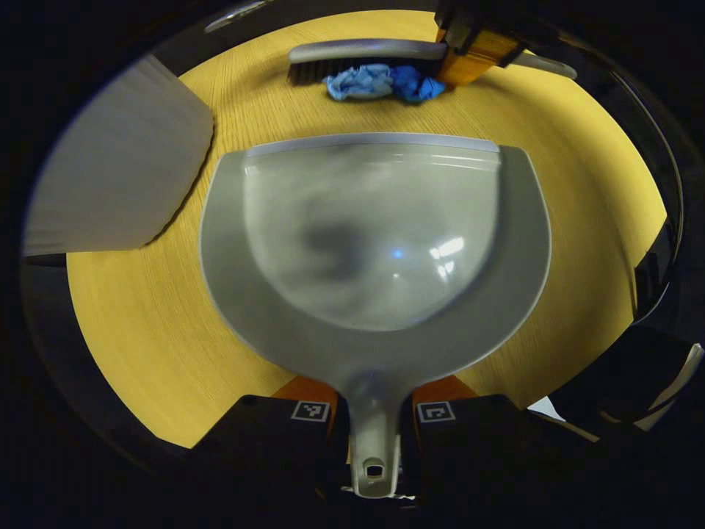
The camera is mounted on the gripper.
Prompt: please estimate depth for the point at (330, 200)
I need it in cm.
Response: 13.8 cm.

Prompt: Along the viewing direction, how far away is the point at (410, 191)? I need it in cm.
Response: 13.3 cm.

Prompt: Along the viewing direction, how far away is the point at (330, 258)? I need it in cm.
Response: 13.9 cm.

